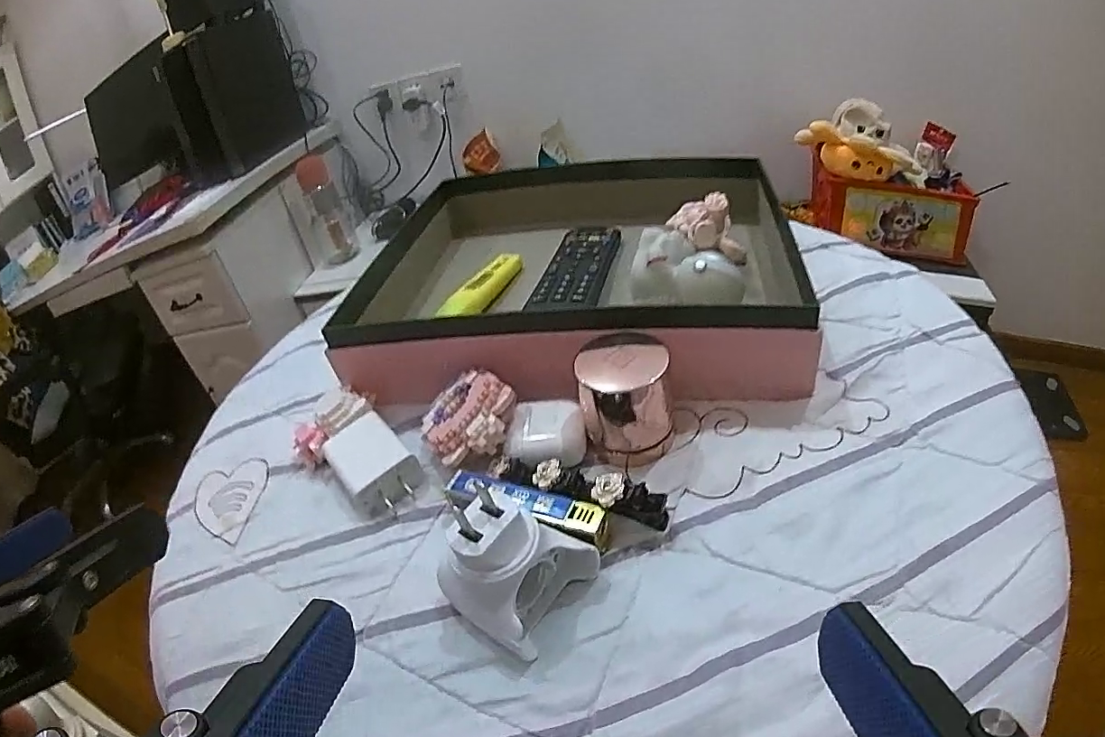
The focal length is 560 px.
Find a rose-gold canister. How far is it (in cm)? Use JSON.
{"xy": [620, 370], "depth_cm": 25.6}
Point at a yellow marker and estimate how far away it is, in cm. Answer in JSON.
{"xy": [475, 296], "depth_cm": 37.1}
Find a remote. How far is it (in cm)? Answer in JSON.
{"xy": [575, 276], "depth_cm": 36.7}
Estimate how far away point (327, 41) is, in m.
0.981
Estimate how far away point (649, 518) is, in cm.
24.5
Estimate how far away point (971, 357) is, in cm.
29.2
